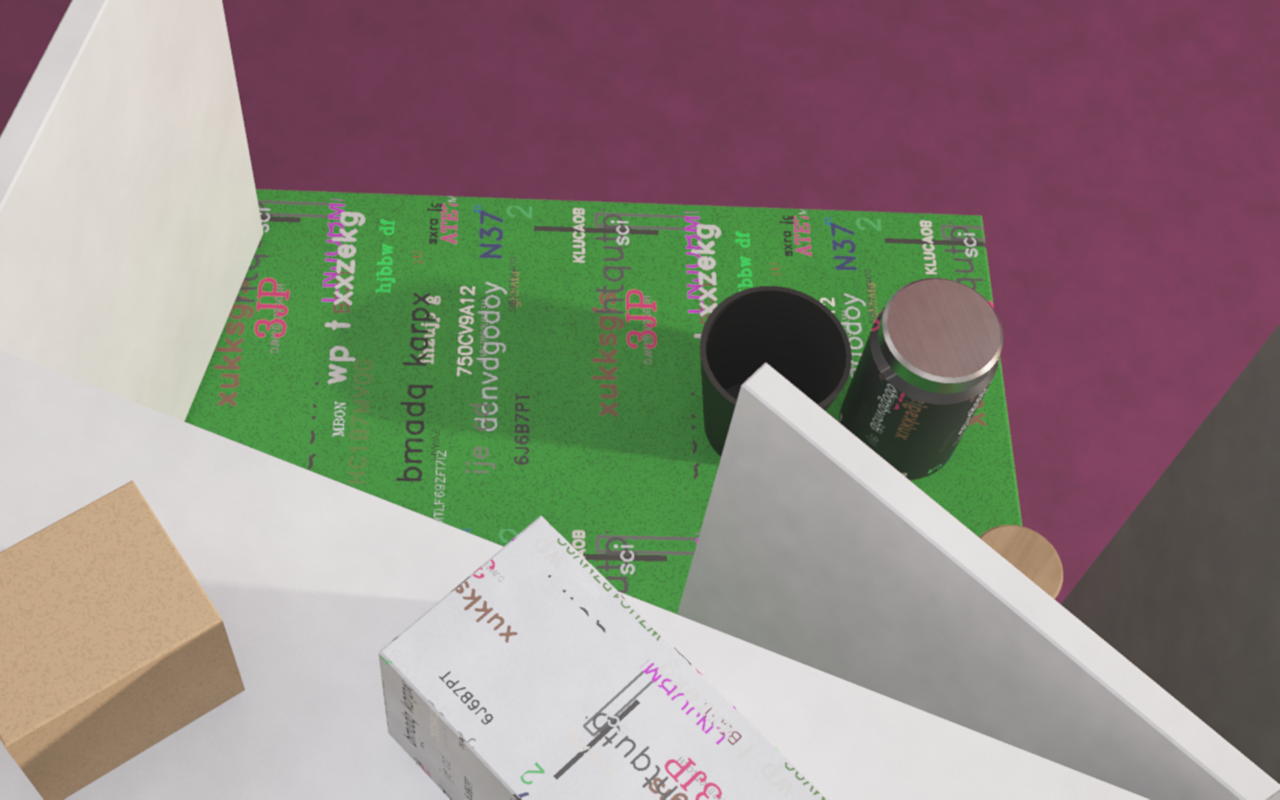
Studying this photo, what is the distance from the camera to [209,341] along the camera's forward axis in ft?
3.252

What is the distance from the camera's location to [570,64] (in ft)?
6.875

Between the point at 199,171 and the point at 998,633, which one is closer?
the point at 998,633

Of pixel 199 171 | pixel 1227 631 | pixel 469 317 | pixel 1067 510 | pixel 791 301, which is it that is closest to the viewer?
pixel 199 171

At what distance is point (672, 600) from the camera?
95.8 cm

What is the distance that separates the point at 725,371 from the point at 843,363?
0.084 meters

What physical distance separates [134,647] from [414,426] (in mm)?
471

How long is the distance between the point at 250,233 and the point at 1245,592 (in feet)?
2.470

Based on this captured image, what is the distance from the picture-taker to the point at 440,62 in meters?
2.080

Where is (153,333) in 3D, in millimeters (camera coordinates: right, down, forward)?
(-244, -33, 891)

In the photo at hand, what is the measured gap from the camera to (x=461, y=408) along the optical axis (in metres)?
1.003

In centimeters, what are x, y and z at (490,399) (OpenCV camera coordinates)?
(-8.5, 0.0, 100.8)

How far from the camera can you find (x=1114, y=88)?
2150 millimetres

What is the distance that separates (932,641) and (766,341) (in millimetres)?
329

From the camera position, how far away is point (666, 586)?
3.156 feet

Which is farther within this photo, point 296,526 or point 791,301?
point 791,301

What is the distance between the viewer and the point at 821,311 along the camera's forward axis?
3.138ft
